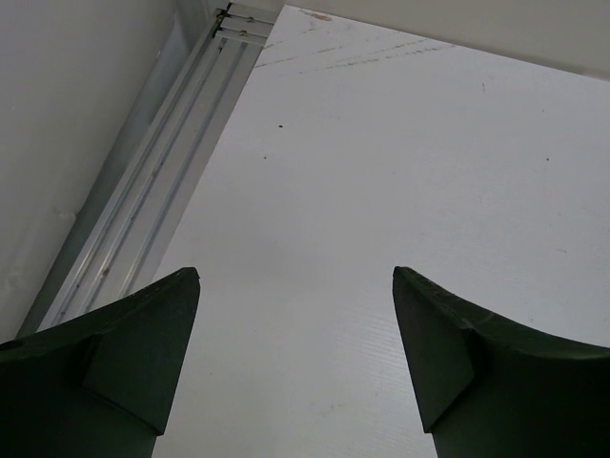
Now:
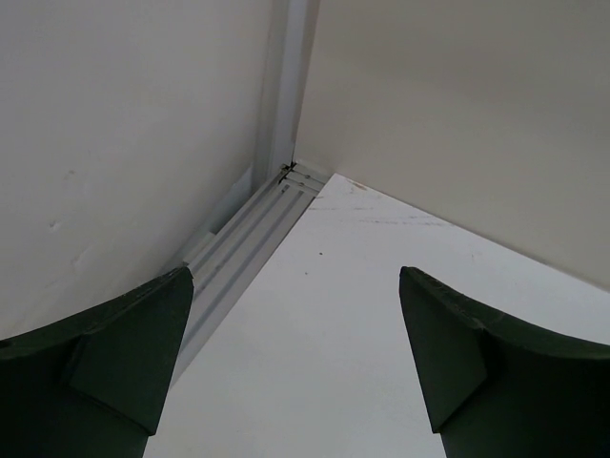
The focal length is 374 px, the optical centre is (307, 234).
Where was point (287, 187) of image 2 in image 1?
[224, 41]
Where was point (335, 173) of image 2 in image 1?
[285, 5]
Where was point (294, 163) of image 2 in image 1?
[229, 4]
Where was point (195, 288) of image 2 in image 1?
[133, 208]
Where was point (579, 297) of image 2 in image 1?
out of view
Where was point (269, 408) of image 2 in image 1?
[244, 337]
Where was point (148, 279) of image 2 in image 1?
[76, 206]
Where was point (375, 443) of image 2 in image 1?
[377, 349]
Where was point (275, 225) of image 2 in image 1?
[218, 99]
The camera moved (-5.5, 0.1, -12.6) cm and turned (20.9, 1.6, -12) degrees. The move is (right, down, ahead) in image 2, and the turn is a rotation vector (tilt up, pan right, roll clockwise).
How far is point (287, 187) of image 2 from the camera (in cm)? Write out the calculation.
In image 1: (224, 41)
Lens distortion: small
With the camera's turn undone = (224, 41) rotated by (-20.9, -1.6, 12) degrees = (247, 179)
Parallax in x = 247 - 287 = -40 px
Pixels from centre = 247 - 307 = -60 px
Depth = (focal length × move right - pixels from centre × move ahead) / parallax = (374 × (-5.5) - (-60) × (-12.6)) / (-40) = (-2057 - 756) / (-40) = -2813 / (-40) = 70.3 cm
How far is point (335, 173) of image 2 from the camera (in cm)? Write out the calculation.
In image 1: (285, 5)
Lens distortion: small
With the camera's turn undone = (285, 5) rotated by (-20.9, -1.6, 12) degrees = (307, 163)
Parallax in x = 307 - 335 = -28 px
Pixels from centre = 307 - 307 = 0 px
Depth = (focal length × move right - pixels from centre × move ahead) / parallax = (374 × (-5.5) - 0 × (-12.6)) / (-28) = (-2057 - 0) / (-28) = -2057 / (-28) = 73.5 cm
